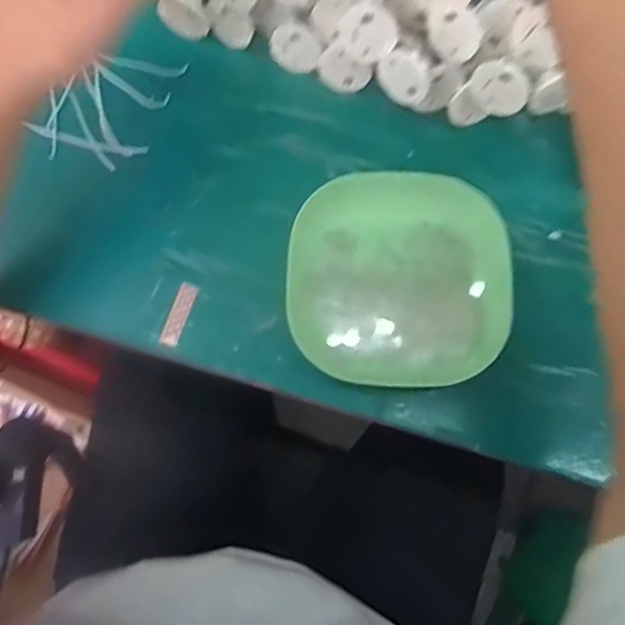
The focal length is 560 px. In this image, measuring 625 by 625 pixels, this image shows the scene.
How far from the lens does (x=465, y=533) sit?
57.9cm

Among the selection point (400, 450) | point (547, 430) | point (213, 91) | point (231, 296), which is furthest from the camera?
point (400, 450)

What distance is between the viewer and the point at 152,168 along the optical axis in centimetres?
41.7

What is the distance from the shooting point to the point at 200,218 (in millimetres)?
407

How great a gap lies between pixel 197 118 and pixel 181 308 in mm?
149

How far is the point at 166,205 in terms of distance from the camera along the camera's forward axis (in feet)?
1.345

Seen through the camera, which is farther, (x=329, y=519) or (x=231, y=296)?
(x=329, y=519)

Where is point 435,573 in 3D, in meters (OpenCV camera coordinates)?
(0.127, 0.269, 0.579)

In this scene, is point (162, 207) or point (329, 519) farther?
point (329, 519)

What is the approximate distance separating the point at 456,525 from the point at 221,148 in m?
0.443

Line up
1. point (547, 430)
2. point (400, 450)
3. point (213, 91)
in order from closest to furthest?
point (547, 430), point (213, 91), point (400, 450)

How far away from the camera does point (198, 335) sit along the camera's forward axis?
0.386 m

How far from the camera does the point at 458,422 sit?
0.379m

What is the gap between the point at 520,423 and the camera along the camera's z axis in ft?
1.200

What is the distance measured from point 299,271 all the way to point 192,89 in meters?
0.173

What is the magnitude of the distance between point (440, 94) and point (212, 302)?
22.6 centimetres

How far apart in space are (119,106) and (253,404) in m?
0.377

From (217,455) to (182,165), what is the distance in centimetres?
37.6

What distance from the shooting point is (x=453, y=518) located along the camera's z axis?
0.593 meters

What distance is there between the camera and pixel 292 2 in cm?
39.0

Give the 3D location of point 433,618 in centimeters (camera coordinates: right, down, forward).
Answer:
(12.1, 30.5, 55.8)

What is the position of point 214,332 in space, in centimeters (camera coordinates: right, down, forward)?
(-6.7, 1.4, 38.6)

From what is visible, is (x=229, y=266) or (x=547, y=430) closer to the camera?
(x=547, y=430)
